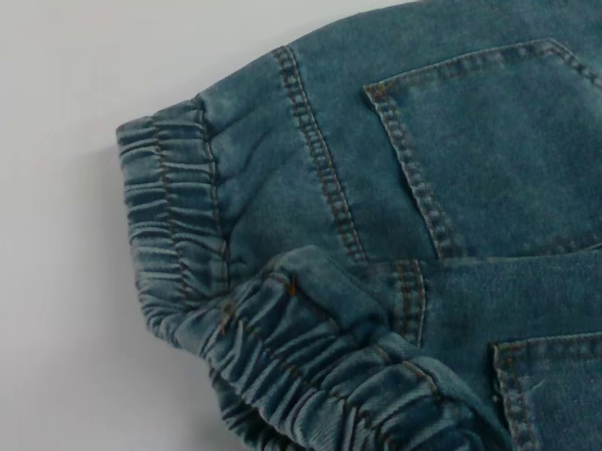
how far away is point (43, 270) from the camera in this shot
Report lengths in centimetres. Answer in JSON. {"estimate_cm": 27.7}
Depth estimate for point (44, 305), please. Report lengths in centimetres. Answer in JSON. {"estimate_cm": 26.9}
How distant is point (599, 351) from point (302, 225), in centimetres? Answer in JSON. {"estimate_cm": 14.8}
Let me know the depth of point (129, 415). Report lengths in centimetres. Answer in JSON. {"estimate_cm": 25.2}
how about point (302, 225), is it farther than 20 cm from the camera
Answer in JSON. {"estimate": true}
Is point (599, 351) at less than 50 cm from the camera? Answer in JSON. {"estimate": true}
